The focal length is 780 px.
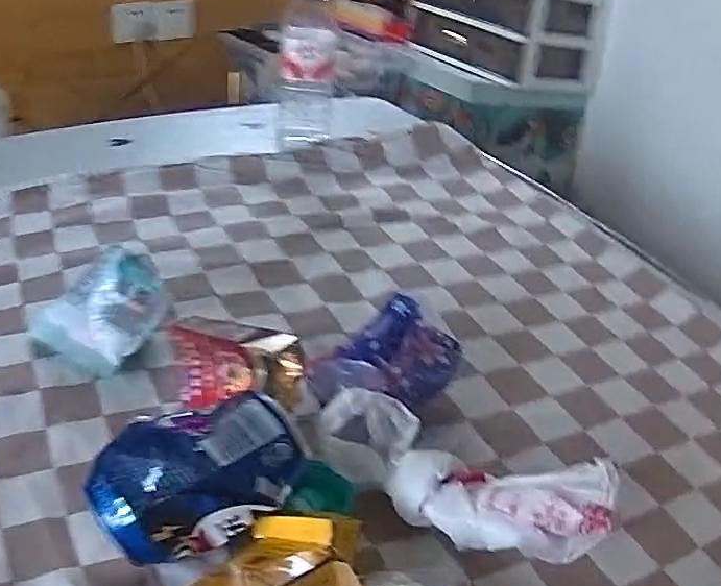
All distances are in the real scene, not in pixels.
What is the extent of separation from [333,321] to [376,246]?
14.2 cm

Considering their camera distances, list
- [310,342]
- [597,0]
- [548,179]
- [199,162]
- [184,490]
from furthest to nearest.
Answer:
1. [548,179]
2. [597,0]
3. [199,162]
4. [310,342]
5. [184,490]

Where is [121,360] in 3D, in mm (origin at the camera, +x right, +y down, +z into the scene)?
(-158, 43, 498)

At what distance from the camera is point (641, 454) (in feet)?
1.644

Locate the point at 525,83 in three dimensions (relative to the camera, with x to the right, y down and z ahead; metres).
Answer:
(0.308, -0.387, 1.378)

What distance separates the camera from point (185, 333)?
1.528 ft

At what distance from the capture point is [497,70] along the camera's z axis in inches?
54.79

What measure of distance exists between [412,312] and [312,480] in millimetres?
143

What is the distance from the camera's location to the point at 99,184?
0.738 meters

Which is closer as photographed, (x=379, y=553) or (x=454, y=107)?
(x=379, y=553)

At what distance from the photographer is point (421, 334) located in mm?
497

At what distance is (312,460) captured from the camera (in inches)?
16.04

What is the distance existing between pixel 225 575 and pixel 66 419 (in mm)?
172

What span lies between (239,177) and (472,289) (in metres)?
0.280

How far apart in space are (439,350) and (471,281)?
0.622 ft

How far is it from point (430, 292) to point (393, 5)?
1.134 metres

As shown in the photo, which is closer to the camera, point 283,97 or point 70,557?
point 70,557

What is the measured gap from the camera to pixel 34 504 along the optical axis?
38.9 cm

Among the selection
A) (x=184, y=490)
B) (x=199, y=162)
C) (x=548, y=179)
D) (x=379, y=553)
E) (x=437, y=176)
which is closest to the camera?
(x=184, y=490)

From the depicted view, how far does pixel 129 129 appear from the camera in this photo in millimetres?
950

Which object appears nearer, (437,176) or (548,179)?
(437,176)

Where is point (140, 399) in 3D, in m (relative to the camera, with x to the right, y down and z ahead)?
(-0.141, 0.067, 0.482)

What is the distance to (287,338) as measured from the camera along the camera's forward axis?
0.441 m
